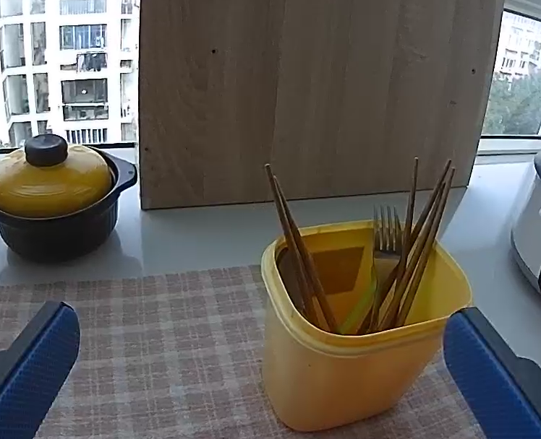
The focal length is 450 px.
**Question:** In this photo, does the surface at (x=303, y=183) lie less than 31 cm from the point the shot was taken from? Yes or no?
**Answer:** no

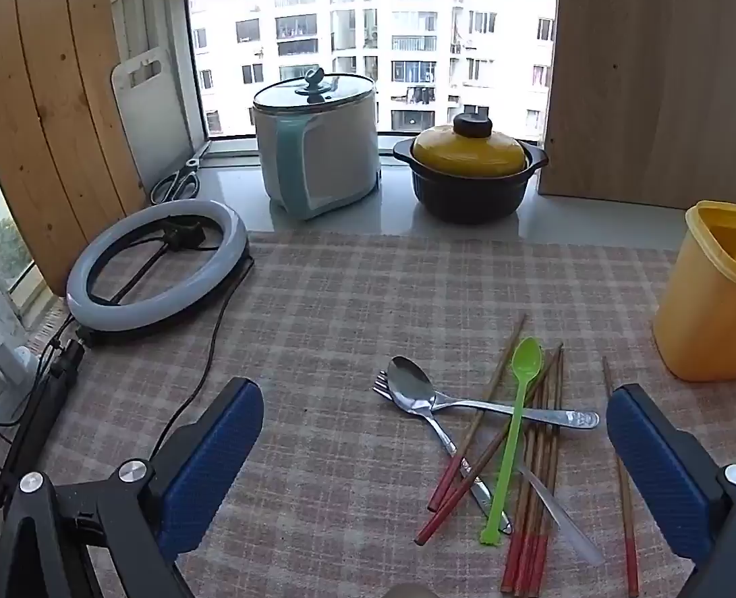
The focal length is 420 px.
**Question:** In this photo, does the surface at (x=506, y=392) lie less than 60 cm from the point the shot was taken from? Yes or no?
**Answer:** yes

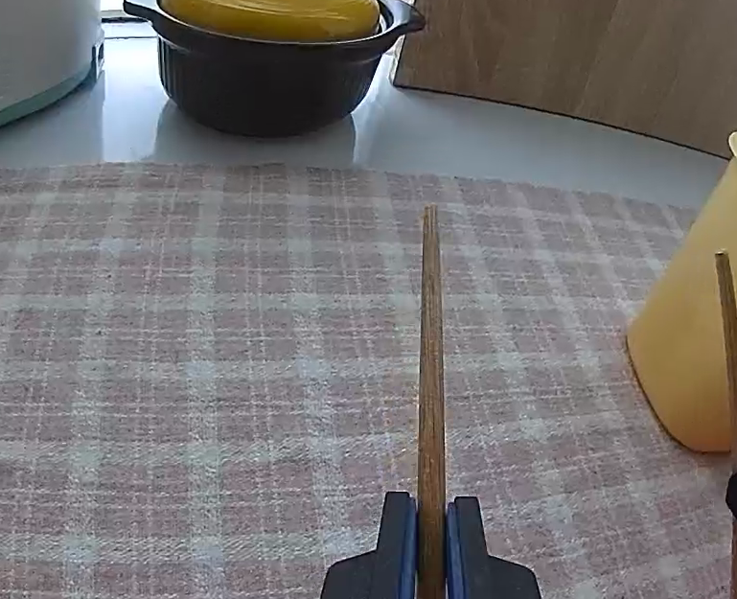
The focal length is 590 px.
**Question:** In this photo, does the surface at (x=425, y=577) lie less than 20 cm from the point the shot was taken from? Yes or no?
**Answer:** yes

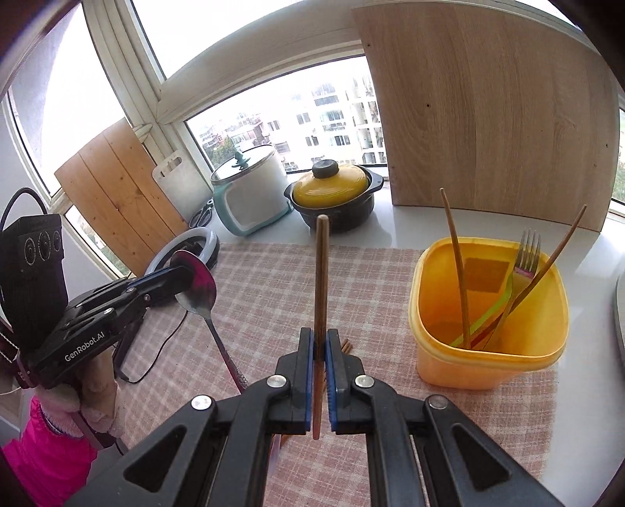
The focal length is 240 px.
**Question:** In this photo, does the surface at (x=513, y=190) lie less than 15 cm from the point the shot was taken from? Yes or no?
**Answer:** no

